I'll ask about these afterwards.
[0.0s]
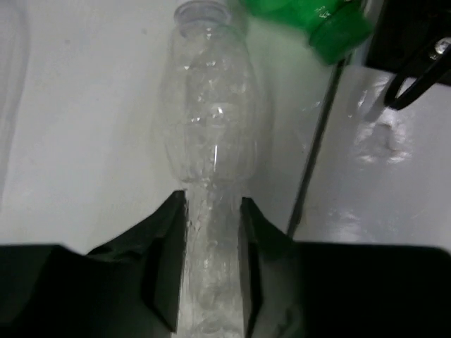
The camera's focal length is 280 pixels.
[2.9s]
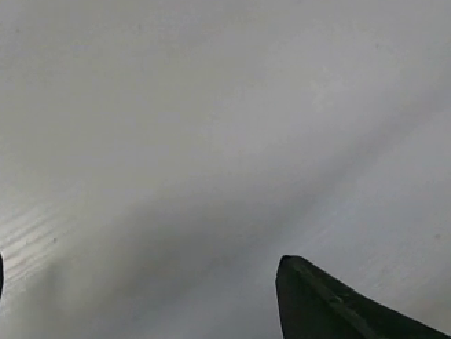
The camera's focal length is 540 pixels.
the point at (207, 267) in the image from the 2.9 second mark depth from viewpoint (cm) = 25
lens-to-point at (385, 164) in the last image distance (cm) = 28
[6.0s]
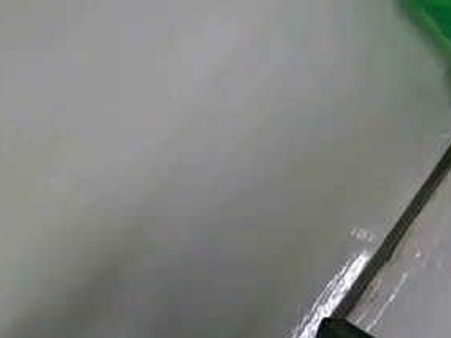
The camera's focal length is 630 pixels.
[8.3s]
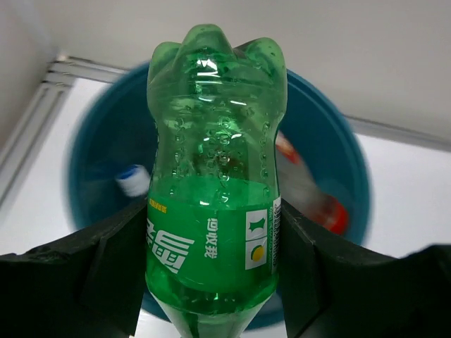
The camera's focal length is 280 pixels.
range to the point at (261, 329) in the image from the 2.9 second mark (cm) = 25
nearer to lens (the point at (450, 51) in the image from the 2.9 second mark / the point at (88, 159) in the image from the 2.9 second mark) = point at (88, 159) in the image from the 2.9 second mark
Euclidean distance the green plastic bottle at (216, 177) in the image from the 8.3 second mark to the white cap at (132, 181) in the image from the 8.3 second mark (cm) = 20
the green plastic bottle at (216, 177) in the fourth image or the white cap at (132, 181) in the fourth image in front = green plastic bottle
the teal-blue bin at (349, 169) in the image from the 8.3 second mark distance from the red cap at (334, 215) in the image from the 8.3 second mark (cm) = 4
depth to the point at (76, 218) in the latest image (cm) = 19
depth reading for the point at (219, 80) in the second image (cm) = 27
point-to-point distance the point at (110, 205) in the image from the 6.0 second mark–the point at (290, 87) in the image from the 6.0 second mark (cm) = 10
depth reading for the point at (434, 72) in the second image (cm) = 30
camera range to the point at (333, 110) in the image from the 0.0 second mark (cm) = 18
